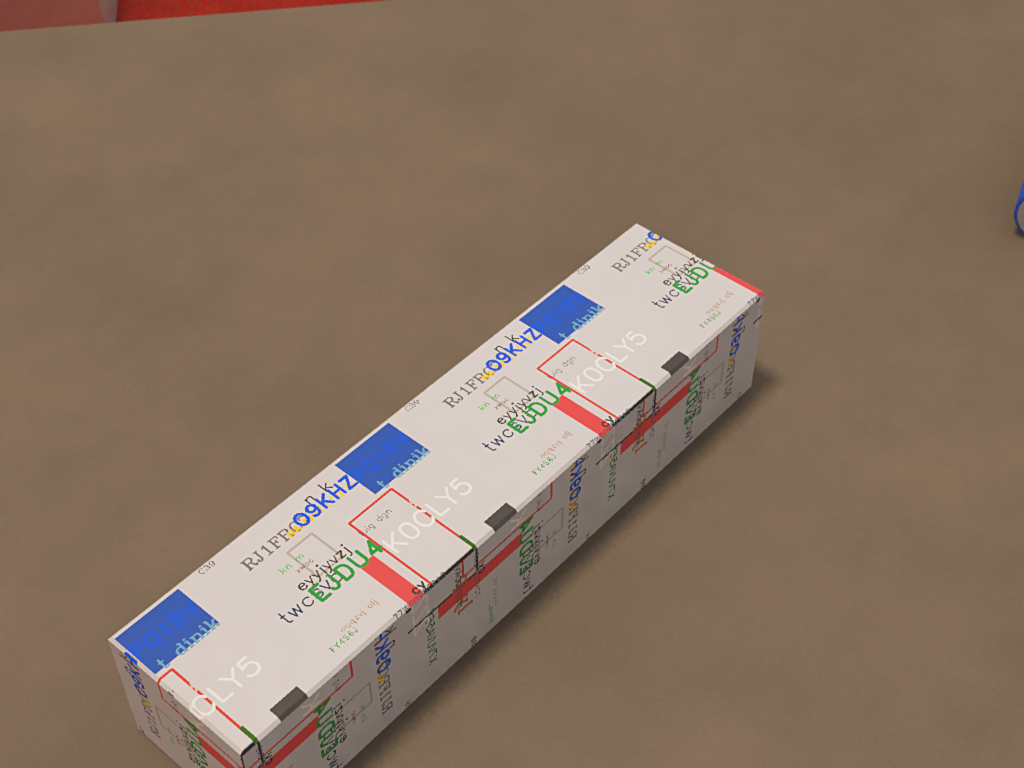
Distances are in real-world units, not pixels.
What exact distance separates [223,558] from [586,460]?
0.09 m

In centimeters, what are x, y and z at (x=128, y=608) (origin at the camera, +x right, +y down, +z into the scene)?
(-9.7, 5.7, 39.0)

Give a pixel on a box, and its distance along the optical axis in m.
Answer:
(440, 517), 0.361 m

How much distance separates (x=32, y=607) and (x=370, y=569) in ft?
0.32

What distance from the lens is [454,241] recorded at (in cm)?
48.7

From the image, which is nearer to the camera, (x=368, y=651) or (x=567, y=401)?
(x=368, y=651)

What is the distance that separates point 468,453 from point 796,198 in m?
0.18

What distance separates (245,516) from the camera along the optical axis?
0.41m

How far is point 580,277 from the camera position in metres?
0.42

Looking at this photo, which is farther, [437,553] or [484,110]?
[484,110]

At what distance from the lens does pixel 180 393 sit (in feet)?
1.45

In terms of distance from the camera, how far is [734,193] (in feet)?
1.65

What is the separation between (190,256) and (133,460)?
0.09 meters

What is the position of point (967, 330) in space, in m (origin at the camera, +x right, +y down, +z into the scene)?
(0.135, -0.016, 0.458)

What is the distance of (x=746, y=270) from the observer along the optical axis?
1.565 feet

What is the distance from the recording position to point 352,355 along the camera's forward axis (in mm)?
452

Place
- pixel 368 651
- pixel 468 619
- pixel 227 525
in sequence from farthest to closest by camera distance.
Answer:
pixel 227 525, pixel 468 619, pixel 368 651

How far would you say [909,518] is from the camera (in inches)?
16.08
